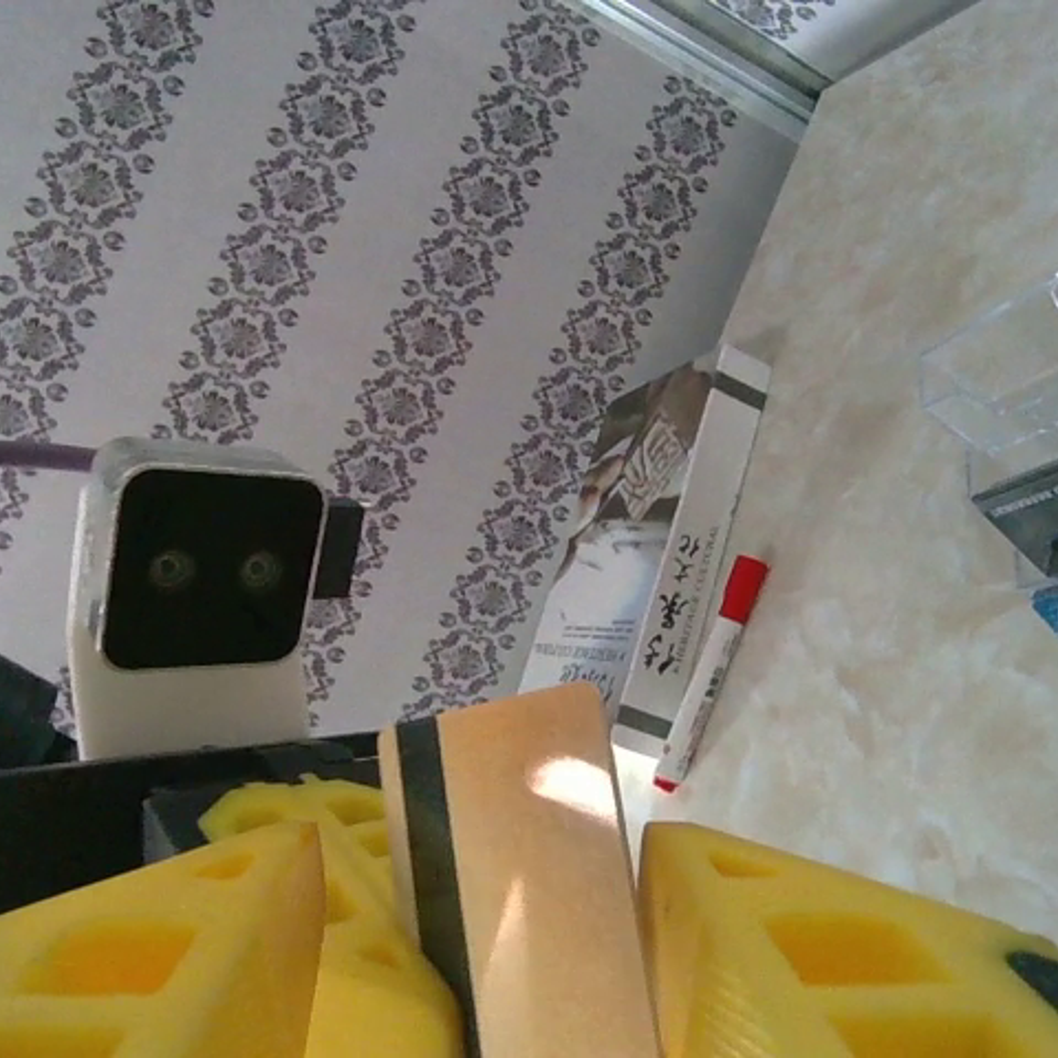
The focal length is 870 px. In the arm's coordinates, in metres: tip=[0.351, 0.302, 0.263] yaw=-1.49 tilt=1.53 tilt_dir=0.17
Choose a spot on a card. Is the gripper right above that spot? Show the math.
Card: pixel (532, 882)
Spot straight below the gripper: (504, 872)
Offset right in the picture ≈ 0.002 m
Offset up in the picture ≈ -0.002 m
Picture right, in the arm's axes = (cos(yaw), sin(yaw)) = (cos(-1.49), sin(-1.49)) = (0.081, -0.997)
Picture up, in the arm's axes = (-sin(yaw), cos(yaw)) = (0.997, 0.081)
Move = offset right · picture right + offset up · picture up = 0.002 · (0.081, -0.997) + (-0.002) · (0.997, 0.081) = (-0.002, -0.002) m
Goal = tip + move = (0.351, 0.302) + (-0.002, -0.002) = (0.349, 0.300) m
Distance to move = √((-0.002)² + (-0.002)²) = 0.003 m
Lined up (within 0.02 m)? 0.003 < 0.02, so yes
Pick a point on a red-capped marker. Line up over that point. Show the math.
Red-capped marker: pixel (710, 675)
Spot straight below the gripper: (504, 872)
Offset right in the picture ≈ -0.163 m (as if seen from straight overhead; perspective puts the point's pixel right of the landing spot)
Offset up in the picture ≈ 0.324 m
Picture right, in the arm's axes = (cos(yaw), sin(yaw)) = (cos(-1.49), sin(-1.49)) = (0.081, -0.997)
Picture up, in the arm's axes = (-sin(yaw), cos(yaw)) = (0.997, 0.081)
Move = offset right · picture right + offset up · picture up = -0.163 · (0.081, -0.997) + 0.324 · (0.997, 0.081) = (0.310, 0.189) m
Goal = tip + move = (0.351, 0.302) + (0.310, 0.189) = (0.661, 0.491) m
Distance to move = √(0.310² + 0.189²) = 0.363 m
Already lined up (within 0.02 m)? 0.363 ≥ 0.02, so no
